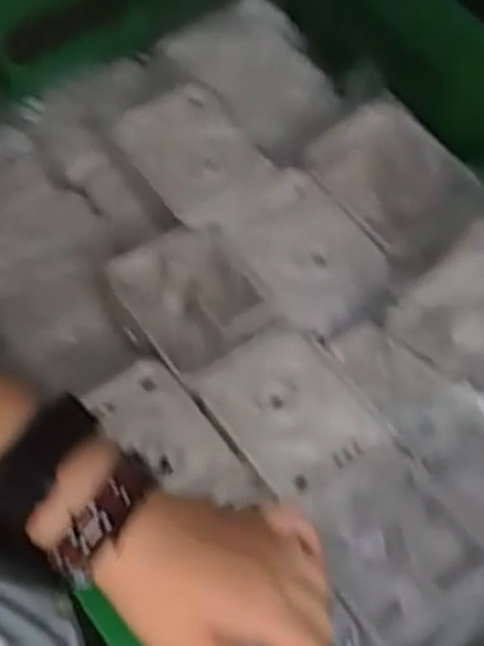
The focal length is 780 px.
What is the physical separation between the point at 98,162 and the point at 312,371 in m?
0.286

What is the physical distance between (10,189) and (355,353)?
1.124 feet

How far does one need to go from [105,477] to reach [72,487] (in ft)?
0.052

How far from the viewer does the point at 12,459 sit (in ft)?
1.061

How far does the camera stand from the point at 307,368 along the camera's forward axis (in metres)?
0.584

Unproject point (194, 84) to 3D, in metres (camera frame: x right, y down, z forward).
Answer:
(-0.040, -0.207, 0.719)

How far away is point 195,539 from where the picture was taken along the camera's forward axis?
1.087 ft

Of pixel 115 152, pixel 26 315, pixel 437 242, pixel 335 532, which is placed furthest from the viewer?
pixel 115 152

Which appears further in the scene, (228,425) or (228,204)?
(228,204)

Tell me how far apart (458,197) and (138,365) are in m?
0.274

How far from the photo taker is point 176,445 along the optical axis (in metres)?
0.547

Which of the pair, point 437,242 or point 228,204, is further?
point 228,204

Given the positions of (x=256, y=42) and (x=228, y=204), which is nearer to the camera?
(x=228, y=204)

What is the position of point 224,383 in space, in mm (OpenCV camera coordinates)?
(-12, 45, 575)

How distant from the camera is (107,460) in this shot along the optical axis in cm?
33.3

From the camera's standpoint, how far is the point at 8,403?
1.057 ft

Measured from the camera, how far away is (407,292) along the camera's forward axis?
1.836 ft

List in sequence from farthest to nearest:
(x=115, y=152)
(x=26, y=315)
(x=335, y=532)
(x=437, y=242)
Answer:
1. (x=115, y=152)
2. (x=26, y=315)
3. (x=437, y=242)
4. (x=335, y=532)

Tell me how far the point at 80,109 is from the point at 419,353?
413 mm

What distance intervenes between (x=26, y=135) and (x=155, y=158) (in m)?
0.119

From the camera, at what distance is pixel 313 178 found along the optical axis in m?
0.675

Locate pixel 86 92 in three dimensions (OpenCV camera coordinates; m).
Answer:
(-0.142, -0.208, 0.755)

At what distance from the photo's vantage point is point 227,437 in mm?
554
